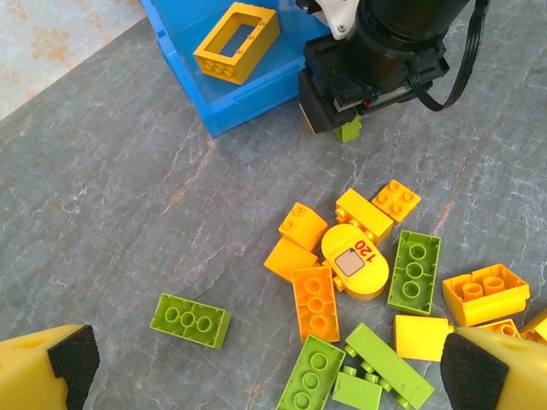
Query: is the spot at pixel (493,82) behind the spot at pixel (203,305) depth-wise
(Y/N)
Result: Y
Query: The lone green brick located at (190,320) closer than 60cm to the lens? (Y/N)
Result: Y
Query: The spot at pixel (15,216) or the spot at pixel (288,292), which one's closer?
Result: The spot at pixel (288,292)
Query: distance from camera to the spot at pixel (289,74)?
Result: Roughly 36.6cm
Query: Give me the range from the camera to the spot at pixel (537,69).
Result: Roughly 37.0cm
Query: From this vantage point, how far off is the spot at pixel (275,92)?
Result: Roughly 37.7cm
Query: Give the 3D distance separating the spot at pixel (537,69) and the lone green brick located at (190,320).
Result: Roughly 42.3cm
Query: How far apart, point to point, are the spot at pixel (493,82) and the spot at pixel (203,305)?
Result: Roughly 36.6cm
